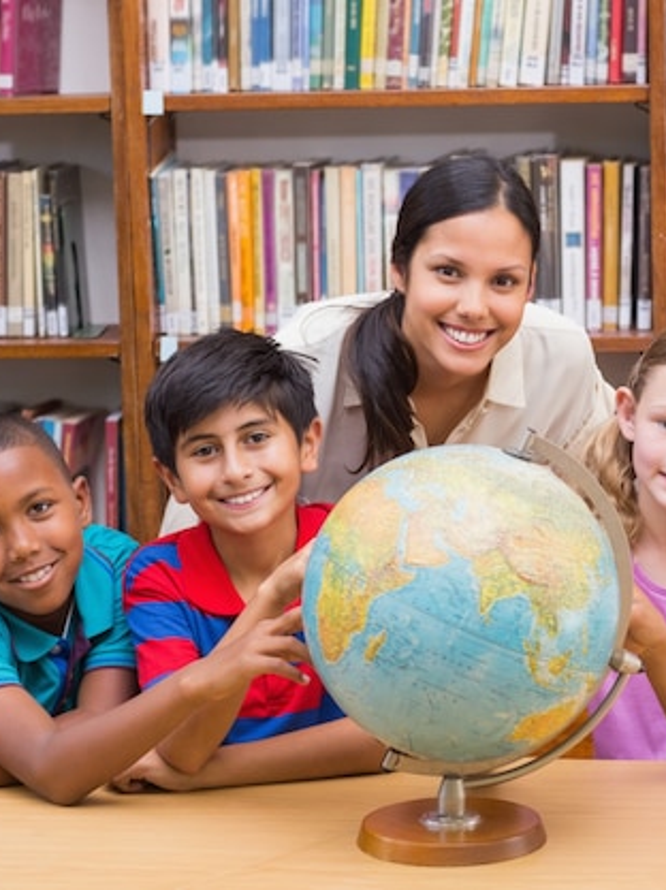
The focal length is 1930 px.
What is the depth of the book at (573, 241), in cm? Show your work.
Edges: (572, 157), (572, 319)
Actual size ≈ 34.5 cm
Size in pixels = 319 − 157 = 162 px
Distance = focal length × actual size ÷ size in pixels = 1930 × 34.5 ÷ 162 = 411.0 cm
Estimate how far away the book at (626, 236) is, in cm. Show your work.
Edges: (629, 161), (625, 331)
Actual size ≈ 36.1 cm
Size in pixels = √((629 − 625)² + (331 − 161)²) = 170 px
Distance = focal length × actual size ÷ size in pixels = 1930 × 36.1 ÷ 170 = 409.8 cm
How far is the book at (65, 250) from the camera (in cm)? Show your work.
Edges: (58, 163), (69, 335)
Actual size ≈ 38.4 cm
Size in pixels = √((69 − 58)² + (335 − 163)²) = 172 px
Distance = focal length × actual size ÷ size in pixels = 1930 × 38.4 ÷ 172 = 430.9 cm
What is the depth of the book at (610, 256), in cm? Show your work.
Edges: (611, 159), (610, 330)
Actual size ≈ 36.3 cm
Size in pixels = √((611 − 610)² + (330 − 159)²) = 171 px
Distance = focal length × actual size ÷ size in pixels = 1930 × 36.3 ÷ 171 = 409.7 cm
